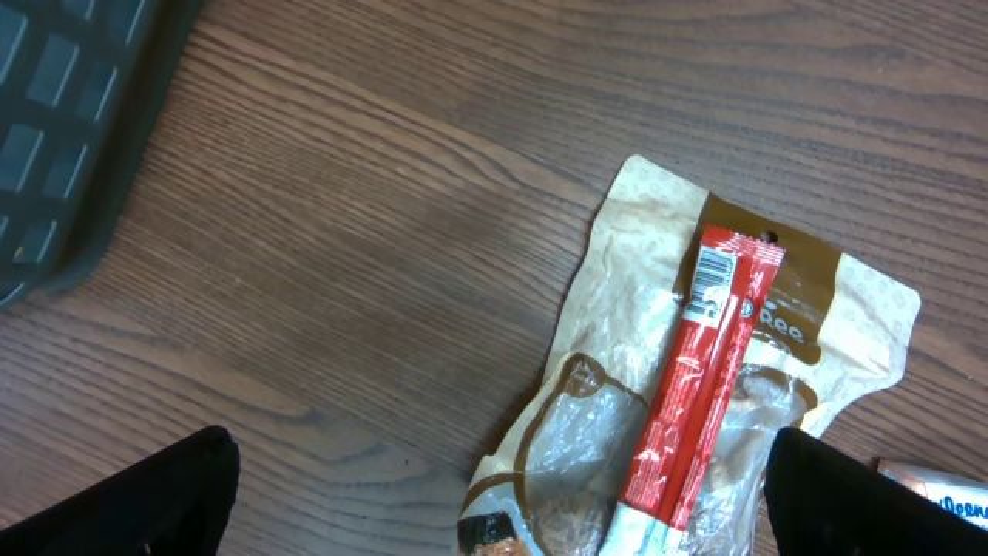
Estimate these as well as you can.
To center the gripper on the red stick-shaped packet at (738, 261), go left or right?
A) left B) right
B
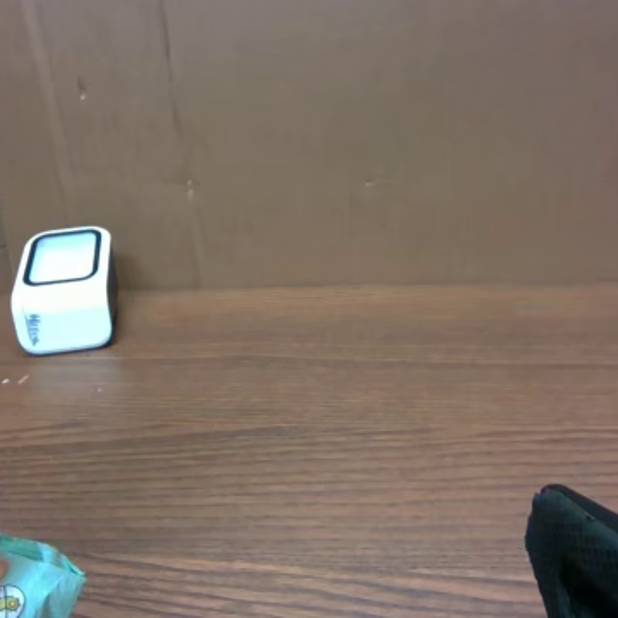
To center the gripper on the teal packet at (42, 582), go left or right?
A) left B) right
A
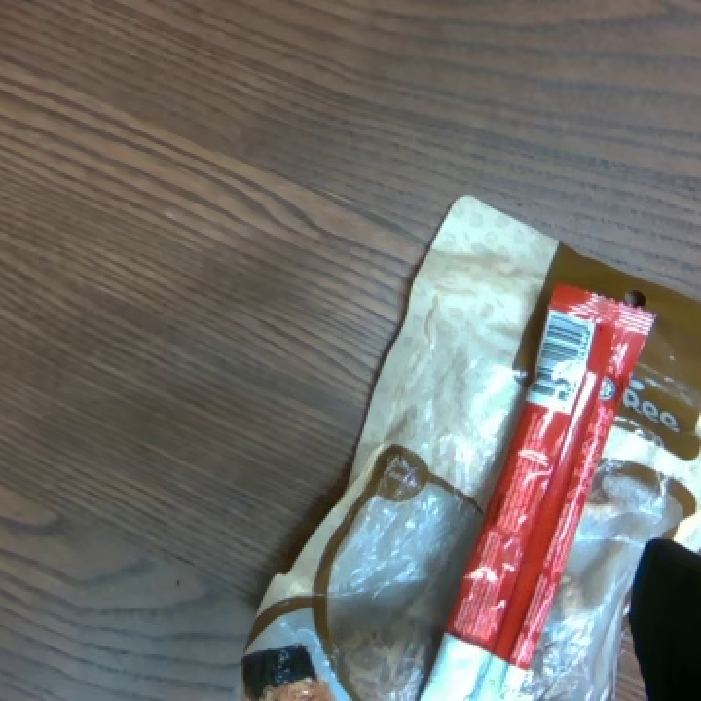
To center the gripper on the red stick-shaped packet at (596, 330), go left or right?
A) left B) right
B
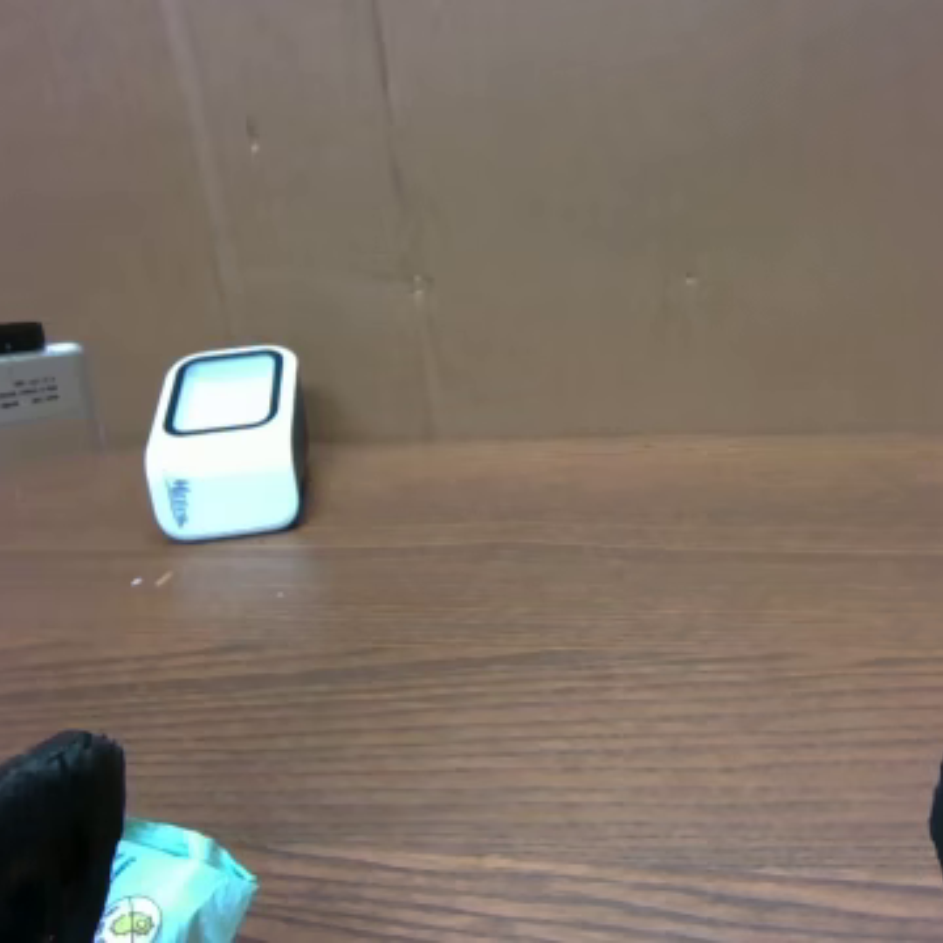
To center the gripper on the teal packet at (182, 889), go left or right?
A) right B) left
B
